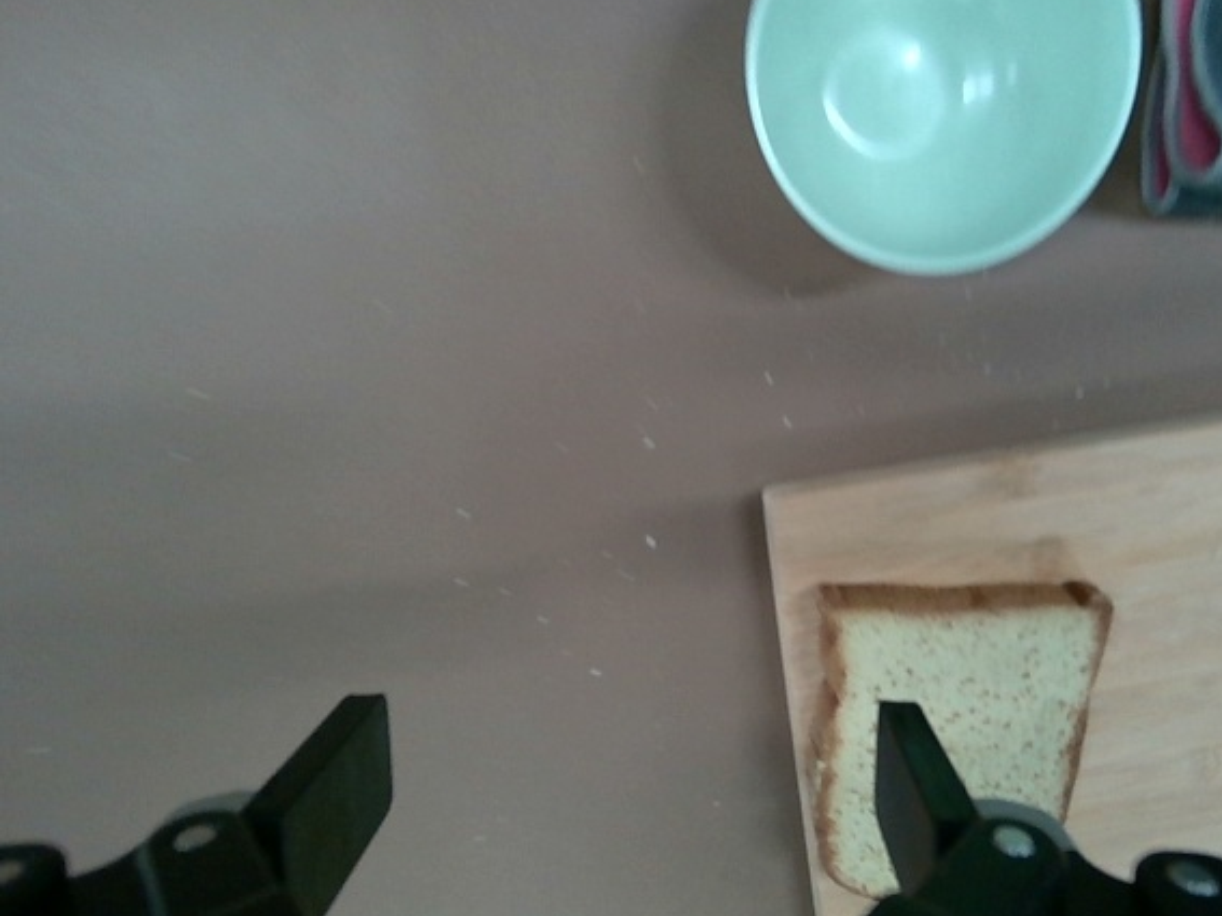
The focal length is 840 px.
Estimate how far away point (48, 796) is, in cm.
34.6
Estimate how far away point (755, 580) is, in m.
0.34
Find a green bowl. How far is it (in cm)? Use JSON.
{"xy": [945, 42], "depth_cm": 28.1}
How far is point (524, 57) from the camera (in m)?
0.29
